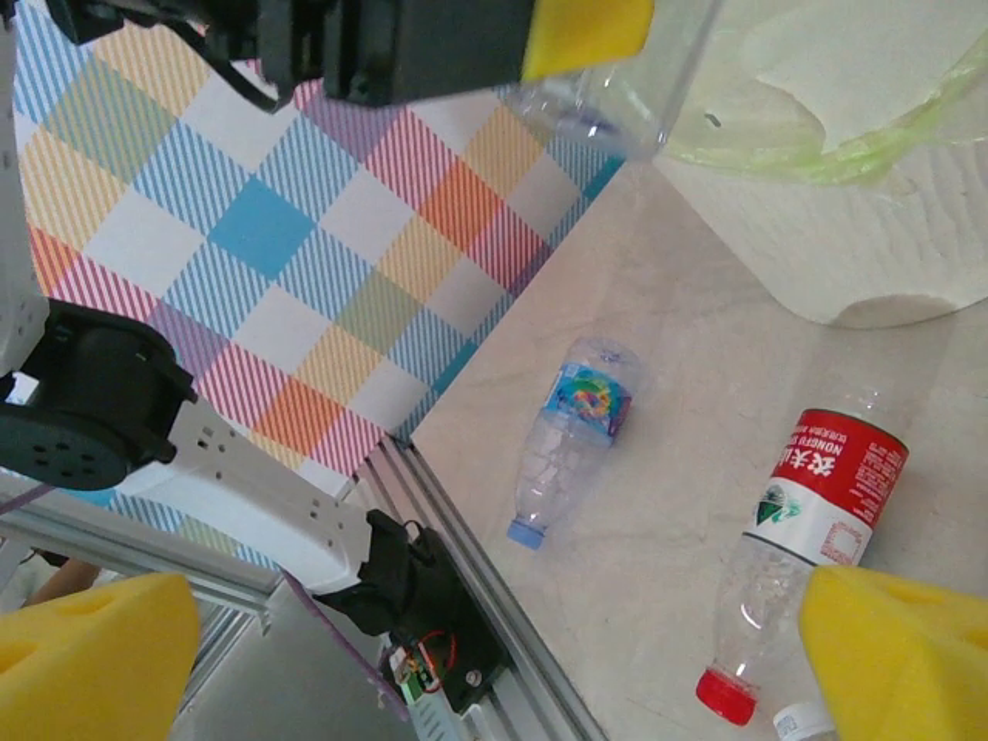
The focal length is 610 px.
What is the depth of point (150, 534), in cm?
72.9
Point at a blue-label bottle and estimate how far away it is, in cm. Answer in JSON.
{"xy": [575, 433], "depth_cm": 52.8}
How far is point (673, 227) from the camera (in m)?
0.66
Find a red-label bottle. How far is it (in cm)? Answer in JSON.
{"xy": [803, 525], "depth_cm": 34.9}
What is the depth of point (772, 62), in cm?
26.8
